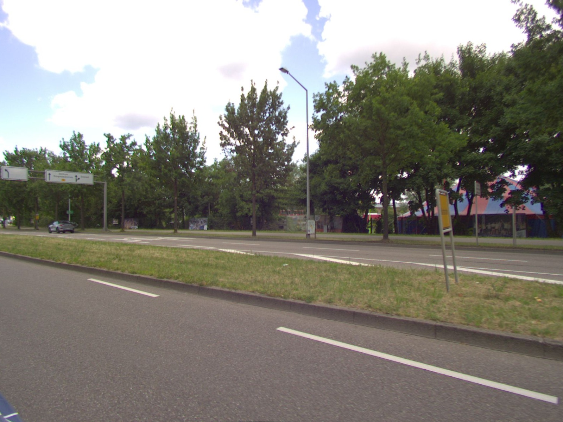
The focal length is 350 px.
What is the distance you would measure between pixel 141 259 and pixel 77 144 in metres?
43.3

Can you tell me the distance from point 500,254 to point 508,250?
1.89m

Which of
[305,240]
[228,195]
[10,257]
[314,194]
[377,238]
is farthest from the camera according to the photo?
[228,195]

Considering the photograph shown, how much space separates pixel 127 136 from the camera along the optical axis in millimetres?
38011

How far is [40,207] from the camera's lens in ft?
208

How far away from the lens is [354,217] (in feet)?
117

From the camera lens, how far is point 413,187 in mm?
26864

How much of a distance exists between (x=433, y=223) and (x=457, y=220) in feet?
6.30

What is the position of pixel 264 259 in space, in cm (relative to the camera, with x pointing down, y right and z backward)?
(124, -46, -916)

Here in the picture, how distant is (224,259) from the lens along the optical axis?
30.5 feet

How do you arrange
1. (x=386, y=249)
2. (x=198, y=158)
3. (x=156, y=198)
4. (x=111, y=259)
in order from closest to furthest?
1. (x=111, y=259)
2. (x=386, y=249)
3. (x=198, y=158)
4. (x=156, y=198)

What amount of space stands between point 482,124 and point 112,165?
1274 inches

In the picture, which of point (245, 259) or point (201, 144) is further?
point (201, 144)

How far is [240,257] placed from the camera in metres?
9.73

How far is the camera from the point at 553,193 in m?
22.6

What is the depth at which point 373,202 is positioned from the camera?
2986 centimetres

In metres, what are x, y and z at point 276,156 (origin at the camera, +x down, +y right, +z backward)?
(-3.57, -0.35, -23.60)

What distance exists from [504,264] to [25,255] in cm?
1472

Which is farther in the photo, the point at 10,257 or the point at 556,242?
the point at 556,242

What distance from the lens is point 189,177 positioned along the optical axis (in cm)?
3089

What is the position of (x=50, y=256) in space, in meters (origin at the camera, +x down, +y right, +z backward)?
(1.35, -7.10, -10.37)

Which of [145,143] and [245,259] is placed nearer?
[245,259]

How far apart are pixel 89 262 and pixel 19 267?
7.76 feet
